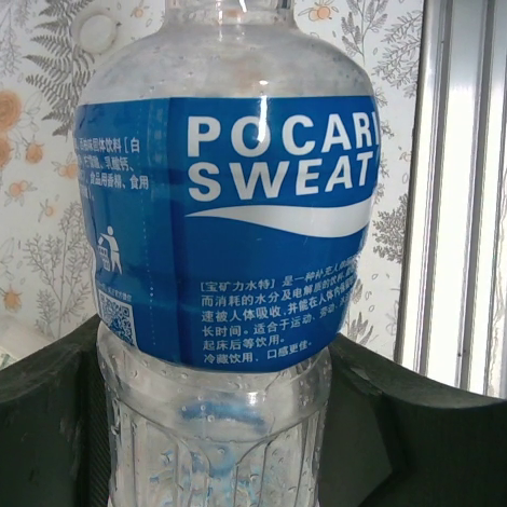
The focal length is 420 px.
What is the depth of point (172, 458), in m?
0.089
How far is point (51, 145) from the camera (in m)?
0.394
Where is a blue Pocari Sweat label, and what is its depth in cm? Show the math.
Position in the image: (227, 205)
Edges: (226, 99), (229, 370)
Span in pixels = √((229 − 226)² + (370 − 99)²) = 271 px
Actual span ≈ 4.5 cm
Depth = focal length × actual span ÷ span in pixels = 420 × 4.5 ÷ 271 = 7.0 cm
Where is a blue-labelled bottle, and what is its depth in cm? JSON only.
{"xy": [227, 129], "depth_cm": 6.2}
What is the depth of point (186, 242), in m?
0.067
